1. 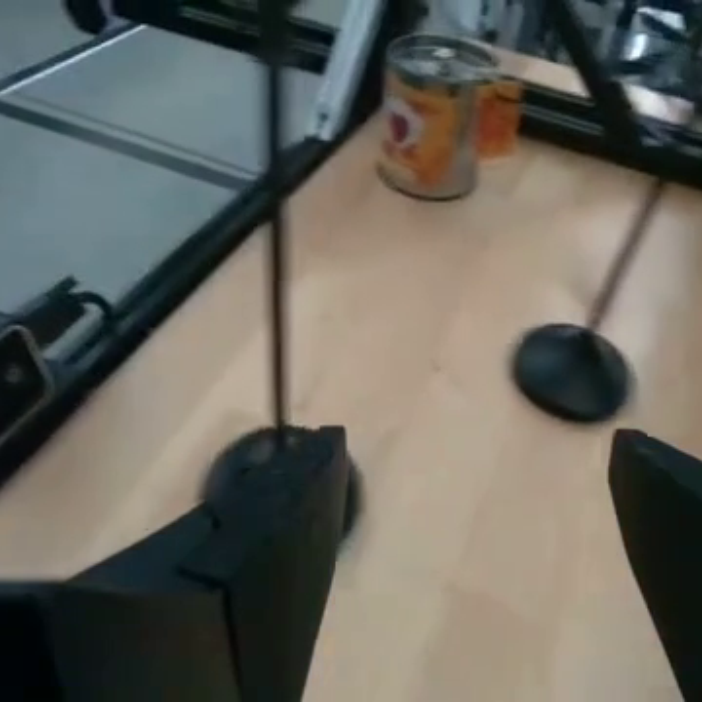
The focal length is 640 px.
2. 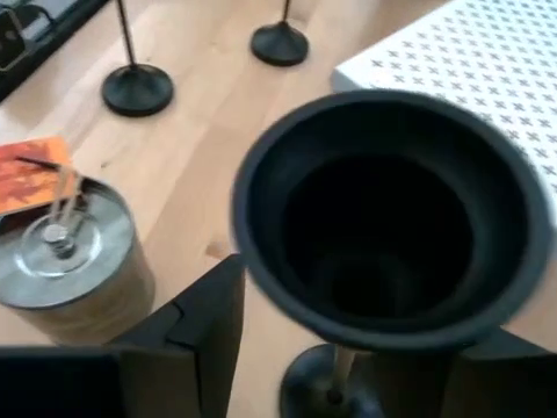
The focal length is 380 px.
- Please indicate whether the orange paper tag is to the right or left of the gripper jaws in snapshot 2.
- Left.
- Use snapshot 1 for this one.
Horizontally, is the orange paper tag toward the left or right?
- Right.
